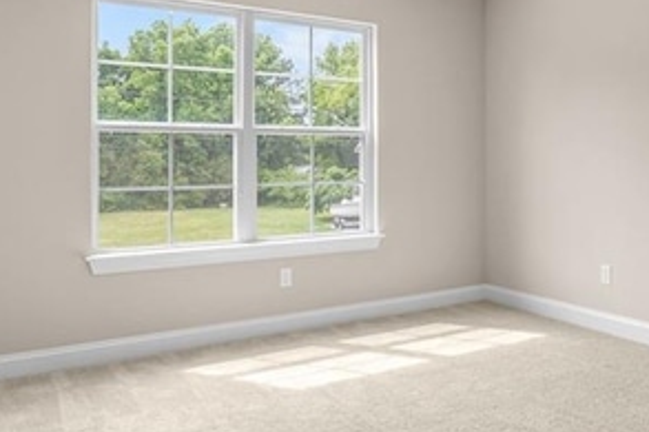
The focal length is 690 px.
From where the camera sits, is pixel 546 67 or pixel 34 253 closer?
pixel 34 253

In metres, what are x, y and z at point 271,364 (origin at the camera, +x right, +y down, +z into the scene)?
(-0.28, 0.85, 4.08)

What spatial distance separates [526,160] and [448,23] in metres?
1.26

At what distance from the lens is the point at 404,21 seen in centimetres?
513

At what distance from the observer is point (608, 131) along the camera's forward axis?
439 centimetres

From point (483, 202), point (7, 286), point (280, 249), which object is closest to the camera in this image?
point (7, 286)

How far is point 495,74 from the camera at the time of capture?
211 inches

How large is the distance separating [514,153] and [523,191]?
0.31 m

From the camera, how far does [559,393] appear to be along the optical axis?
338cm

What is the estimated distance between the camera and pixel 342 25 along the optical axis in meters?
4.98

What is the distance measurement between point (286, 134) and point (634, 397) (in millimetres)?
2796

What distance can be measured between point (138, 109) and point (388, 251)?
2023 mm

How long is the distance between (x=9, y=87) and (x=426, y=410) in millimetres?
2792

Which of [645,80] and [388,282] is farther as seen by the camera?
[388,282]

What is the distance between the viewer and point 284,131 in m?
4.80

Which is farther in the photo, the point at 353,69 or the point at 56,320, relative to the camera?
the point at 353,69

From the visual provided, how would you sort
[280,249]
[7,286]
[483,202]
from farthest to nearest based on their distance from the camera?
[483,202] → [280,249] → [7,286]

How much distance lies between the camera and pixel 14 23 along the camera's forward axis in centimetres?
394

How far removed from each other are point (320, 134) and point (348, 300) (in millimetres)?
1217

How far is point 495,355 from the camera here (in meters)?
4.08

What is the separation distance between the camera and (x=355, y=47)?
16.7 feet

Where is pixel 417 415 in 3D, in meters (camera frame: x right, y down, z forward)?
(0.45, 0.93, 3.20)

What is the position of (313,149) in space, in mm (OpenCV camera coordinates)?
(-56, -480, 4950)
